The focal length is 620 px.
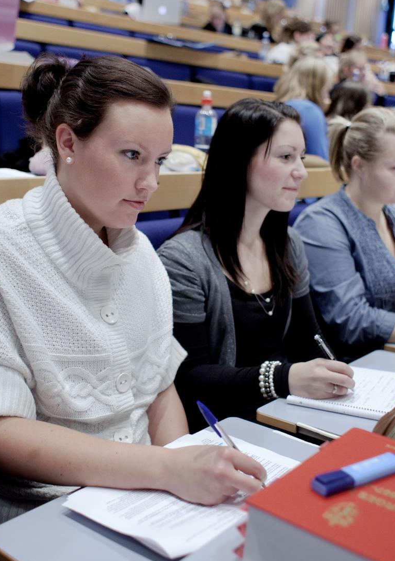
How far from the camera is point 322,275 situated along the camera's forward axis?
1907mm

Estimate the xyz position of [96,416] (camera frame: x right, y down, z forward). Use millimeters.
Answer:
(-167, 226, 1030)

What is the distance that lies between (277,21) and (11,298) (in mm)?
6727

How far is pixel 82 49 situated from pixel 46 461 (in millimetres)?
3112

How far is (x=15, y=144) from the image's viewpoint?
2335mm

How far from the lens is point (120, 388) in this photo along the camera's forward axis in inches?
41.6

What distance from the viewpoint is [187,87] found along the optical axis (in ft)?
10.4

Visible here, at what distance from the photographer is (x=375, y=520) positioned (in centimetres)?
56

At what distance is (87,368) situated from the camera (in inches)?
40.1

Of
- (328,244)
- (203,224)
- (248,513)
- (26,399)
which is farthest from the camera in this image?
(328,244)

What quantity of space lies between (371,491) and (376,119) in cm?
163

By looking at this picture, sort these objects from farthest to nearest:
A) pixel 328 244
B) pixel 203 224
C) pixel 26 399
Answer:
1. pixel 328 244
2. pixel 203 224
3. pixel 26 399

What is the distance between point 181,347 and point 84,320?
345mm

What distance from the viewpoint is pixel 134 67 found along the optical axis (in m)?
1.06

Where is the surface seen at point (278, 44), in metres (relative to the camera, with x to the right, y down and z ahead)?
(0.78, -2.27, 5.97)

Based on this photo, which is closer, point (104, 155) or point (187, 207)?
point (104, 155)

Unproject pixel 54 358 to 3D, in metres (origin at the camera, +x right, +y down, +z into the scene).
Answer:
(-0.23, 0.12, 0.99)

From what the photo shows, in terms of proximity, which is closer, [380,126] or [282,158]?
[282,158]

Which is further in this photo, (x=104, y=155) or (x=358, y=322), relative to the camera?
(x=358, y=322)

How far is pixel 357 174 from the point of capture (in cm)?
205

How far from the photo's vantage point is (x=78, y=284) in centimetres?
101

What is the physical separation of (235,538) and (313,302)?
1330 mm

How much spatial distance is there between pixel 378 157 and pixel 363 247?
0.97ft
